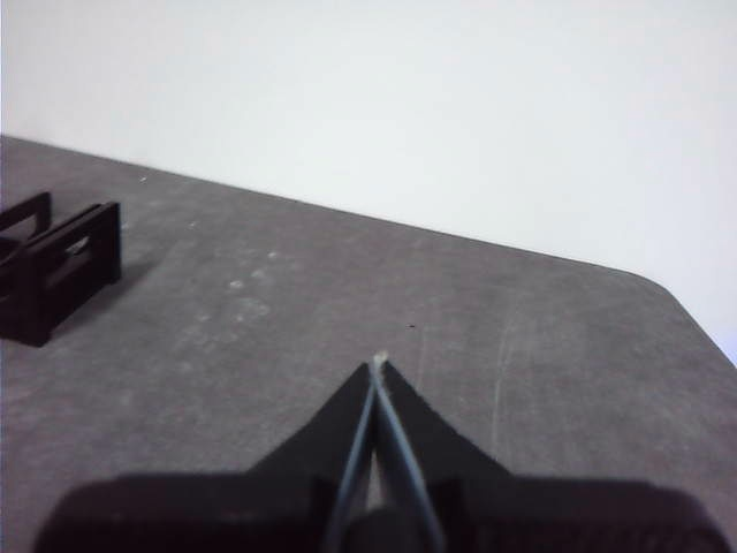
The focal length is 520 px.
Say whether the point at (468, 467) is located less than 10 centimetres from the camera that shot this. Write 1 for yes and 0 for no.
1
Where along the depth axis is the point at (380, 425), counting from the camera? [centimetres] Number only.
11.0
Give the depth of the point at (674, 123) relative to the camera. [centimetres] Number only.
69.0
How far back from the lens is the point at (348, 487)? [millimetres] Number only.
85
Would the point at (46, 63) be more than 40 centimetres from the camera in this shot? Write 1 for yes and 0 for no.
1
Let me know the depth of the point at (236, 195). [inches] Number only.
29.6
